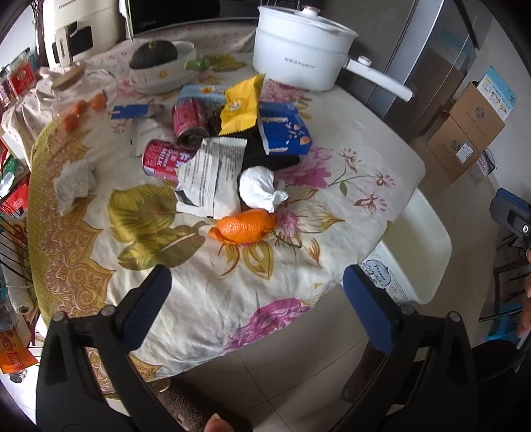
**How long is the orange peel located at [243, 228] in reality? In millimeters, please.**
73 millimeters.

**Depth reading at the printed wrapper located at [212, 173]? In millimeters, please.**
214 millimeters.

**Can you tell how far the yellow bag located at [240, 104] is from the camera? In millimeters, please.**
274 millimeters.

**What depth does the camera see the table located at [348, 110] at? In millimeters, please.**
398 millimeters.

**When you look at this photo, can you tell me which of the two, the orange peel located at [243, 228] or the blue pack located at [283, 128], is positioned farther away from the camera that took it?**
The blue pack.

